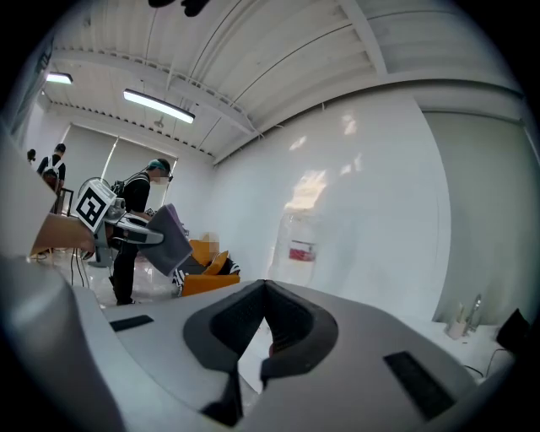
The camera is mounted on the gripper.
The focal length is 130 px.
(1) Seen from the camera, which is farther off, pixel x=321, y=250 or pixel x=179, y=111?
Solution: Pixel x=179, y=111
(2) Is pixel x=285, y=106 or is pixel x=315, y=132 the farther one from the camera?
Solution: Pixel x=285, y=106
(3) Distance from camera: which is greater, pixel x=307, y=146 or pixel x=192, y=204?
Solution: Pixel x=192, y=204
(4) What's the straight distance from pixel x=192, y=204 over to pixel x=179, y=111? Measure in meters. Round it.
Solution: Approximately 2.2 meters
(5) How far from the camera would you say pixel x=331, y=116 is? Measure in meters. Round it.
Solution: Approximately 1.1 meters
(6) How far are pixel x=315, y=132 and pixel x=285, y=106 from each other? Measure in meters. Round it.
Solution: Approximately 0.7 meters
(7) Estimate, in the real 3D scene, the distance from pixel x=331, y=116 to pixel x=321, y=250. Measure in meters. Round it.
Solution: Approximately 1.4 meters
